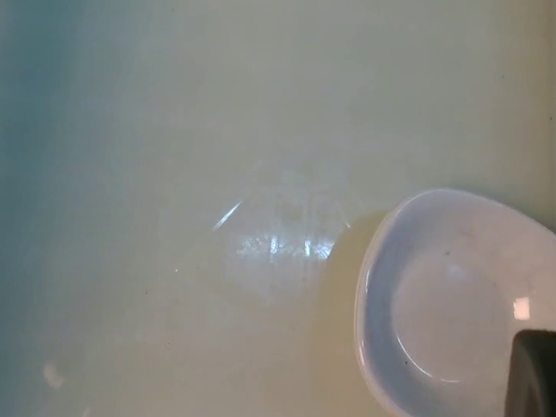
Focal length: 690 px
How far back from the lens is the spot at pixel (331, 312), in m? 0.371 metres
Less than 0.2 metres between the lens and the spot at pixel (385, 65)? Write 1 for yes and 0 for no. 0
Is the spot at pixel (95, 206) nearer the camera than the spot at pixel (546, 216), or is it the reverse? the spot at pixel (95, 206)
Depth to the spot at pixel (274, 370), please. (in m) 0.358 metres
